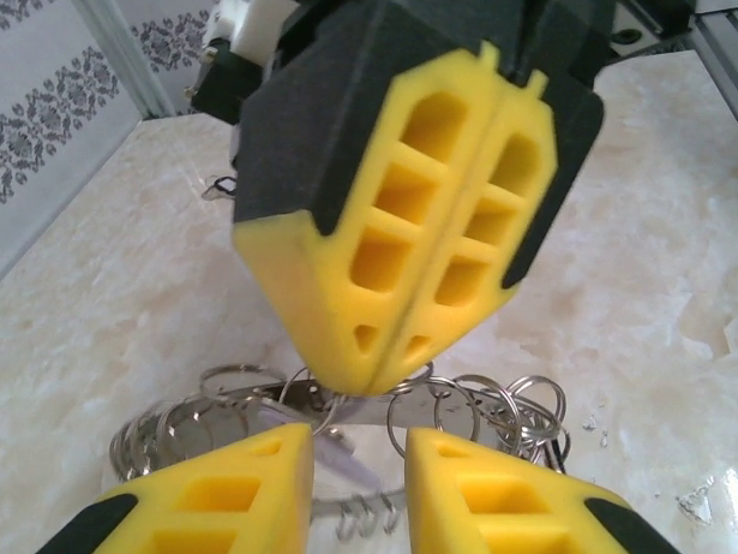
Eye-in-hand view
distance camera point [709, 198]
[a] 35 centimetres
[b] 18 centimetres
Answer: a
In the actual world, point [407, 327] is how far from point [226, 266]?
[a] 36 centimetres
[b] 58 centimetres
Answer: a
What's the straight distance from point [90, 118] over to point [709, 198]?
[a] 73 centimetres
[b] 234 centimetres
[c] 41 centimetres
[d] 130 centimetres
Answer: a
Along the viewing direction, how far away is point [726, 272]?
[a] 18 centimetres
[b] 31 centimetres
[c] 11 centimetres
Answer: b
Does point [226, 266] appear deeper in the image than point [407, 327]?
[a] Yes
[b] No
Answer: a
